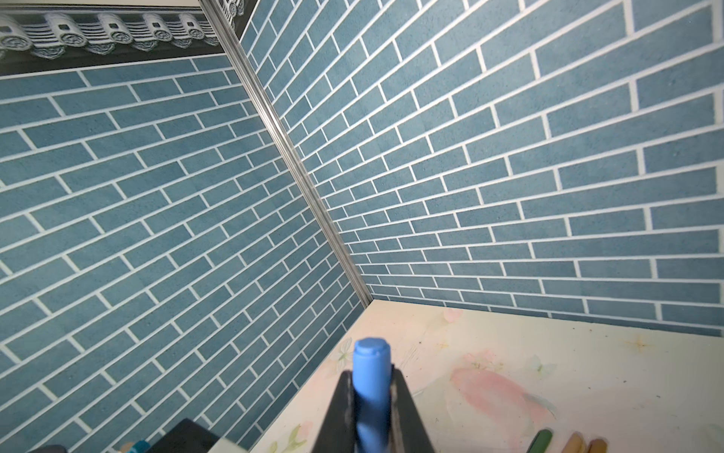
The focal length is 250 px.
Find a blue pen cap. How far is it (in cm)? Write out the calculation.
Position in the image: (370, 361)
Endpoints: (355, 395), (389, 395)
Apparent size = 389 − 355 = 34 px
Actual size ≈ 1.1 cm
Depth = focal length × actual size / apparent size = 250 × 1.1 / 34 = 8.1 cm
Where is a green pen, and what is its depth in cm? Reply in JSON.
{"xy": [544, 439], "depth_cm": 36.6}
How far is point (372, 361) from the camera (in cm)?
8.0
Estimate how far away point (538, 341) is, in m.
0.499
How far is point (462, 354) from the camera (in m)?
0.554
